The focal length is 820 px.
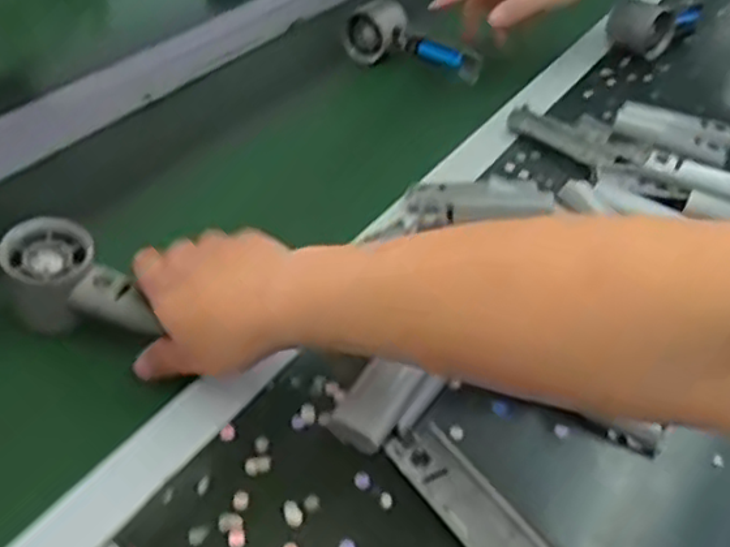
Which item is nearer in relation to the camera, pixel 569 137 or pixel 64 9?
pixel 569 137

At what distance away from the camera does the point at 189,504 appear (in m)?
0.441

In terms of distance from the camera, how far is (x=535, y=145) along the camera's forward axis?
768 millimetres

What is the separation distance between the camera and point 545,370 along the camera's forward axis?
362 mm

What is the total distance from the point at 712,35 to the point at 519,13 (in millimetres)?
358

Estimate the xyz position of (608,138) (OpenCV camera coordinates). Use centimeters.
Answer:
(23.1, -12.8, 77.4)

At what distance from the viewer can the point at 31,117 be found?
5.170ft

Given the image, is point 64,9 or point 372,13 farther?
point 64,9

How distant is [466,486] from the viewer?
43.9cm

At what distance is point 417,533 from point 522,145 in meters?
0.449

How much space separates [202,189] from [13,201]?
11.49 inches

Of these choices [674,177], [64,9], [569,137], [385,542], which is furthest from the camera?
[64,9]

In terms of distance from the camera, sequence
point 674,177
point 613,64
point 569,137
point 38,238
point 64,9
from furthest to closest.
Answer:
point 64,9 > point 613,64 > point 569,137 > point 674,177 > point 38,238

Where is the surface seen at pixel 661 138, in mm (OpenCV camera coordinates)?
(282, -128, 772)

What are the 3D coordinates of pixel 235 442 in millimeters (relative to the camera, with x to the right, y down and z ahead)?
(-75, 98, 476)

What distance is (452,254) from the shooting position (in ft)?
1.226

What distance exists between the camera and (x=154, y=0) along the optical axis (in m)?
1.351

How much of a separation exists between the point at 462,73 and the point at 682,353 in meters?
0.628

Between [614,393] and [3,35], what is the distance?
1.447 m

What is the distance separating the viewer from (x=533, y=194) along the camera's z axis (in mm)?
627

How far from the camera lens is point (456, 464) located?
0.455 metres

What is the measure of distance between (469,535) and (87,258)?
0.305 m

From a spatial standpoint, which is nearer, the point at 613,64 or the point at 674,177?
the point at 674,177
